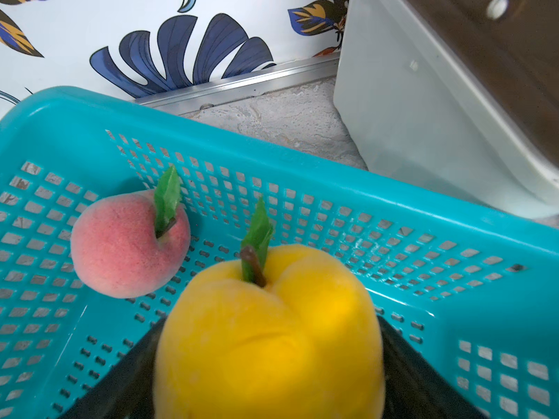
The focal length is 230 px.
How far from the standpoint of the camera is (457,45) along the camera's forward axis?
0.323 ft

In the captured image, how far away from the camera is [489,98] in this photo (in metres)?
0.093

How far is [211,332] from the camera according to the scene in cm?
6.2

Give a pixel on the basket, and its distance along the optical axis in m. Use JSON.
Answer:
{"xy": [89, 109], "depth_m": 0.139}

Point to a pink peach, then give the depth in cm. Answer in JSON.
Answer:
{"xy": [129, 250], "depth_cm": 14.4}

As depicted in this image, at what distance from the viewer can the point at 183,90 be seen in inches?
11.27

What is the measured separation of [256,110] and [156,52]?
125 millimetres

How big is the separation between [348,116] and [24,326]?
299mm

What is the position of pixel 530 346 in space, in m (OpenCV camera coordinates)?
(0.136, 0.069, 0.135)

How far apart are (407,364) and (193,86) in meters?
0.321

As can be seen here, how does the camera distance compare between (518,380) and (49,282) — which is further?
(49,282)

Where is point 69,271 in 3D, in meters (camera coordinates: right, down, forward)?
(-0.165, 0.046, 0.181)

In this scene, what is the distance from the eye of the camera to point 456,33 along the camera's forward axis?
9.8 centimetres

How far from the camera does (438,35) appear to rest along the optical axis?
104 millimetres

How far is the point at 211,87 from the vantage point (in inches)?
11.20

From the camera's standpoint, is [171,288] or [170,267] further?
[171,288]

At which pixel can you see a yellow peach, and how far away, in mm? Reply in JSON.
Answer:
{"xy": [270, 327], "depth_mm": 63}

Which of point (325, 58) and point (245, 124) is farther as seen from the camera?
point (325, 58)

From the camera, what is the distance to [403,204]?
4.37 inches

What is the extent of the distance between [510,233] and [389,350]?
73 millimetres
